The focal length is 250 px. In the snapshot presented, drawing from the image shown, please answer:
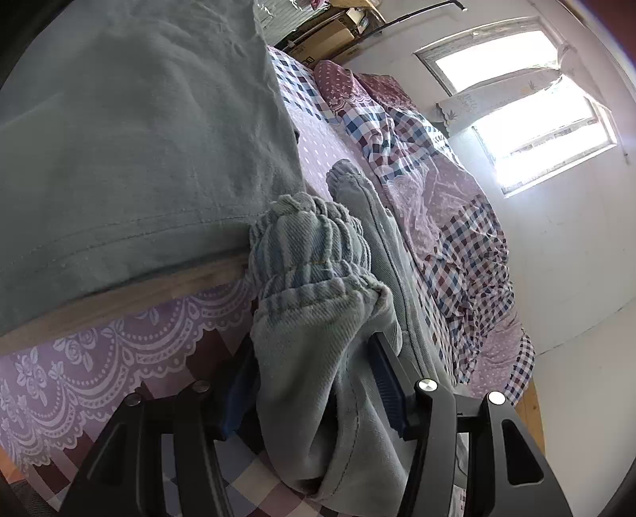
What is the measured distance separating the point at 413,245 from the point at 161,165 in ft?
2.00

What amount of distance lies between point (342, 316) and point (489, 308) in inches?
41.40

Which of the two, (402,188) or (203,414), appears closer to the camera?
(203,414)

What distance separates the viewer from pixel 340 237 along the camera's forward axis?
96mm

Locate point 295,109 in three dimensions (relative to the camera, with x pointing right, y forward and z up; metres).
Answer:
(-0.031, 0.355, 0.289)

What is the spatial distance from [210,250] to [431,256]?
65.6 centimetres

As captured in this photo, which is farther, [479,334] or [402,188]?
[479,334]

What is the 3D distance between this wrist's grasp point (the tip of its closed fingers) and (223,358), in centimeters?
5.0

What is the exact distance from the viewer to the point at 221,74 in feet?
0.32

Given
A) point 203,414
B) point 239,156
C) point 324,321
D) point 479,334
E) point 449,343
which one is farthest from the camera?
point 479,334

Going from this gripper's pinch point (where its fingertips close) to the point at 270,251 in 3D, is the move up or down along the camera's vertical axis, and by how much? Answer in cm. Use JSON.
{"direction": "up", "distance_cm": 4.3}

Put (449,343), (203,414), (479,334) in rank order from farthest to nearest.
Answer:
(479,334), (449,343), (203,414)

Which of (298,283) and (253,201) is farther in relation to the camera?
(253,201)

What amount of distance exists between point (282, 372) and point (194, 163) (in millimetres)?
91

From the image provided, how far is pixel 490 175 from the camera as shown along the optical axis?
3.204 feet

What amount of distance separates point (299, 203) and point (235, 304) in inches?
2.71

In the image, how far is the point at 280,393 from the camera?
86 millimetres

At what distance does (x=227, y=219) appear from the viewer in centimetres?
9.7

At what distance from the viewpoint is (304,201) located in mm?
96

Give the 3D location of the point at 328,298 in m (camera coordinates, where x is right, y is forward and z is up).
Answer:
(0.005, 0.085, -0.008)

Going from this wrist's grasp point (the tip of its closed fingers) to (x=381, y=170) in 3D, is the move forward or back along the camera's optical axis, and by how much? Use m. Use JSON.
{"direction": "forward", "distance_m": 0.405}

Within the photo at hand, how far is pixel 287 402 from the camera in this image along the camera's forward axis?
8.6 centimetres

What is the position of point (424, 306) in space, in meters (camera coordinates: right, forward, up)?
(0.254, 0.517, -0.074)

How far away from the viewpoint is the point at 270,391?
8.6 cm

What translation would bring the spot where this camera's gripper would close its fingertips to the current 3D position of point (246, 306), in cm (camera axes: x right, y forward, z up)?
(-3.8, 0.5, 1.6)

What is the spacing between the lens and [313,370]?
0.08 meters

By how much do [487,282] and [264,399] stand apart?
102.2cm
